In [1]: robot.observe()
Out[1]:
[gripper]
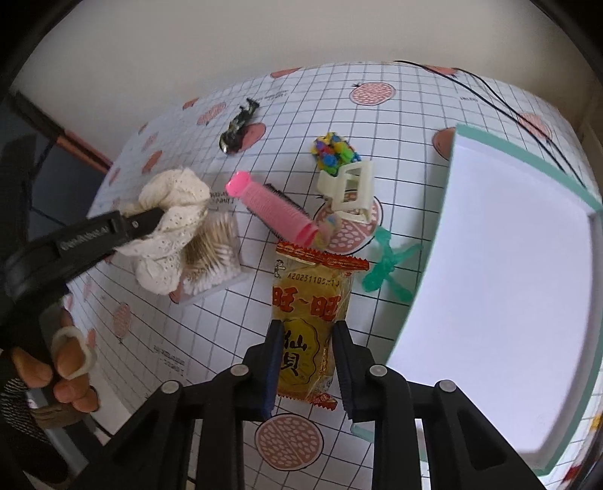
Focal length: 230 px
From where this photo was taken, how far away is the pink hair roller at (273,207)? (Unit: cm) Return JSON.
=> {"answer_cm": 17.0}
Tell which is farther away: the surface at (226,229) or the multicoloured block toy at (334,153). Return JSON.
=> {"answer": "surface at (226,229)"}
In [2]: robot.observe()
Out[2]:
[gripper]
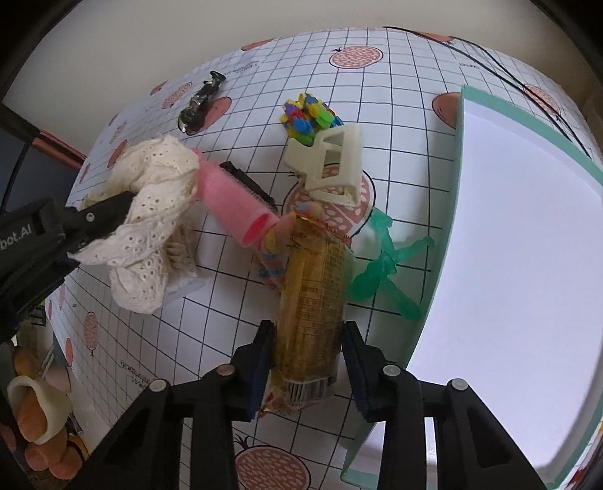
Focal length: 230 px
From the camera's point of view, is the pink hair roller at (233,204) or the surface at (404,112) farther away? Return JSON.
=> {"answer": "surface at (404,112)"}
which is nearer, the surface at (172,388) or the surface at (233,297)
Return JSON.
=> {"answer": "surface at (172,388)"}
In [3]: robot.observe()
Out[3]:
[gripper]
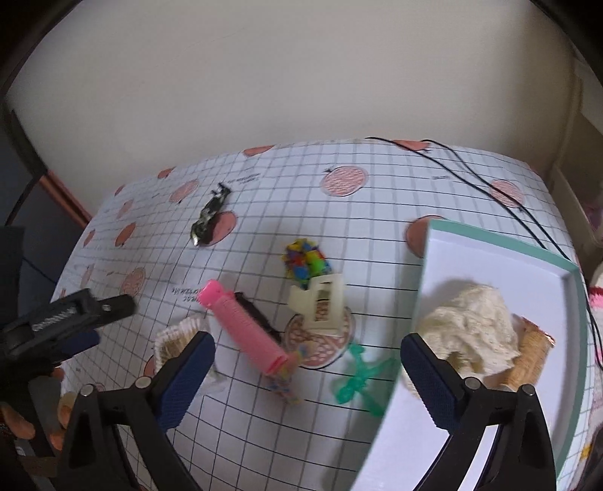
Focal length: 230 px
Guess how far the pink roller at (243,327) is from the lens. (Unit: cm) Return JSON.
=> {"answer_cm": 17.5}
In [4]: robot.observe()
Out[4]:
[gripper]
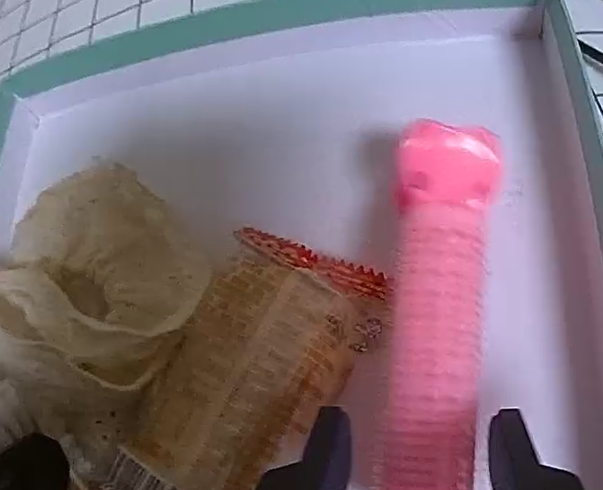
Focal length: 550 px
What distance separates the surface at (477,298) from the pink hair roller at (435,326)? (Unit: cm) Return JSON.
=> {"answer_cm": 1.7}
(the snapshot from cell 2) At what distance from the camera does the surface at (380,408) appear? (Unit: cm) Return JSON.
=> {"answer_cm": 6.3}
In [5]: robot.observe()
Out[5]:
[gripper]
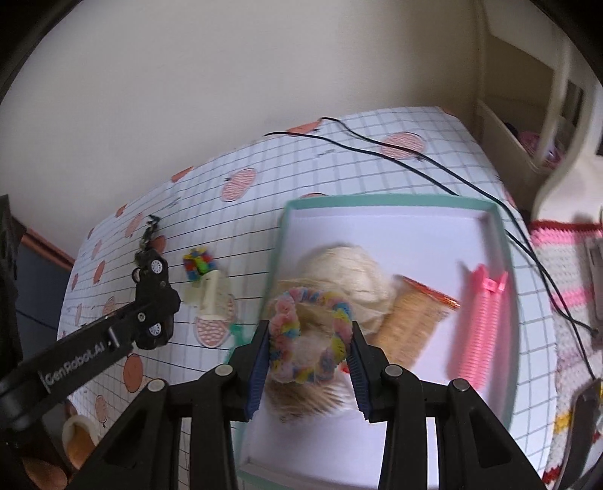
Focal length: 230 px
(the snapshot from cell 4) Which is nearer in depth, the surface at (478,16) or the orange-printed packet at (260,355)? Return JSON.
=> {"answer": "orange-printed packet at (260,355)"}
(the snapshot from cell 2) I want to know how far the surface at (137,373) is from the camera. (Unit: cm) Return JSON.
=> {"answer_cm": 18.4}
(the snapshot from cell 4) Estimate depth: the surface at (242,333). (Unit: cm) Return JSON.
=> {"answer_cm": 14.5}
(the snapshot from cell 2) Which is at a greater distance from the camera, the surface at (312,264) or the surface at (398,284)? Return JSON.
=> {"answer": "surface at (398,284)"}
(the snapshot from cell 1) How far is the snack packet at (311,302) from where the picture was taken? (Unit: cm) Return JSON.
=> {"answer_cm": 11.2}
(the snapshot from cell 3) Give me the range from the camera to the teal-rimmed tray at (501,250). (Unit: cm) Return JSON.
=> {"answer_cm": 19.1}
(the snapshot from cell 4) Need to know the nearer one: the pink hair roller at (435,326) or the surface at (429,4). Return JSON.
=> {"answer": "pink hair roller at (435,326)"}
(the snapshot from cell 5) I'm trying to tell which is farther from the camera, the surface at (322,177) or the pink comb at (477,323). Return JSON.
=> {"answer": "surface at (322,177)"}
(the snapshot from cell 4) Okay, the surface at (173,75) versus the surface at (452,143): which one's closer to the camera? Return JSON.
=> {"answer": "surface at (452,143)"}
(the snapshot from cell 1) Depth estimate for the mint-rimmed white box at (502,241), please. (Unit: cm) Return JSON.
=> {"answer_cm": 15.0}
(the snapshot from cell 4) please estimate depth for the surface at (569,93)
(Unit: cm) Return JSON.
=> {"answer_cm": 15.3}
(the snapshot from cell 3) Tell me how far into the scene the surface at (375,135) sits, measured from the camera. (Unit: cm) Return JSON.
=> {"answer_cm": 38.1}
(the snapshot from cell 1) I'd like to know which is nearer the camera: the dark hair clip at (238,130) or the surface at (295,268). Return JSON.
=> {"answer": "surface at (295,268)"}
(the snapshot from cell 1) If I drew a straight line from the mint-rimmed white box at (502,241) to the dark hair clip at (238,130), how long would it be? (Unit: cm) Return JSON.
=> {"answer_cm": 34.3}
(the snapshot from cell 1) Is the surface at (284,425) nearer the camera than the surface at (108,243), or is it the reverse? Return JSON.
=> {"answer": "surface at (108,243)"}
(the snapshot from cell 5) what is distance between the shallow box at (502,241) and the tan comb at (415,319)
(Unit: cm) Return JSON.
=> {"answer_cm": 12.3}
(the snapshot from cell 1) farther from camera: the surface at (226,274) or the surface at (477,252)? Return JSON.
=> {"answer": "surface at (226,274)"}
